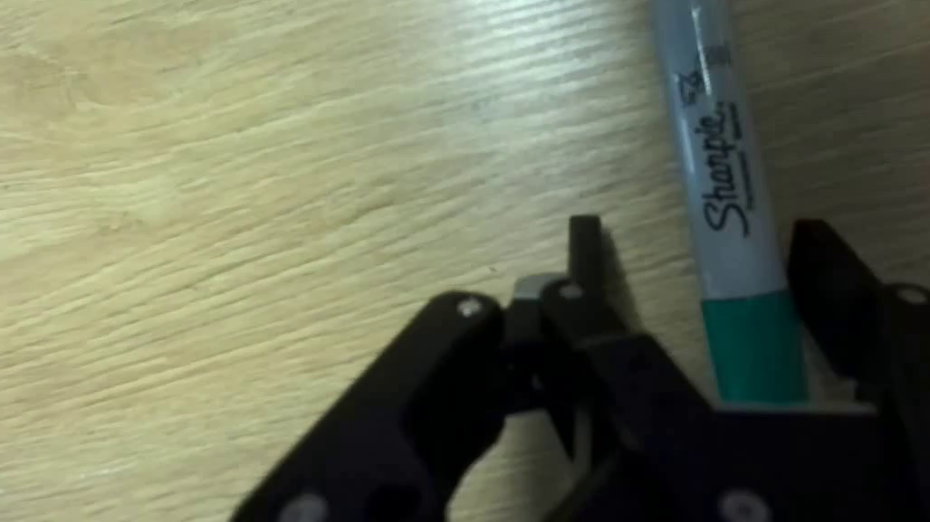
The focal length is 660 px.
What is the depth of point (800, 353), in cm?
15.7
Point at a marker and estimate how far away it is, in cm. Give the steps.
Location: (749, 310)
Endpoints: (686, 190), (764, 176)
Span in the image = sqrt((764 - 686)^2 + (190 - 176)^2) = 79 px
Real span ≈ 1.9 cm
Distance from the camera = focal length * real span / span in the image = 660 * 1.9 / 79 = 15.9 cm
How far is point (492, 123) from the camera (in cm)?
18.7
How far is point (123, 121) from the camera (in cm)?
19.9
